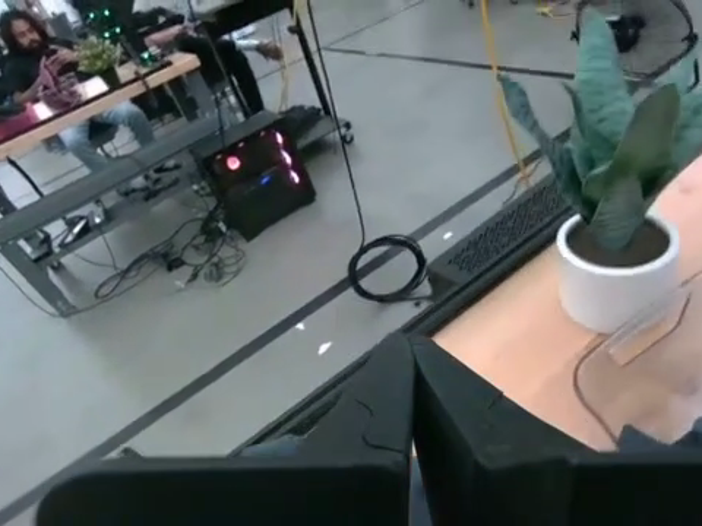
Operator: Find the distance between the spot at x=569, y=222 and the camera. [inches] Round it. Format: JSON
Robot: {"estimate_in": 17}
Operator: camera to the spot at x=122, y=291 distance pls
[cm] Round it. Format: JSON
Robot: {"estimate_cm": 238}
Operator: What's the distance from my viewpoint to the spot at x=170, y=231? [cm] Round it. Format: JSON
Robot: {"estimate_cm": 269}
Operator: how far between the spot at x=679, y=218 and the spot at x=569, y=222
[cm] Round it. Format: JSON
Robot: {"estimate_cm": 17}
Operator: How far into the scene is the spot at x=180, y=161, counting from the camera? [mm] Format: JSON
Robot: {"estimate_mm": 2520}
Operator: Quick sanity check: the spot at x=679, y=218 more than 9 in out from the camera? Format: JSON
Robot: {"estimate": true}
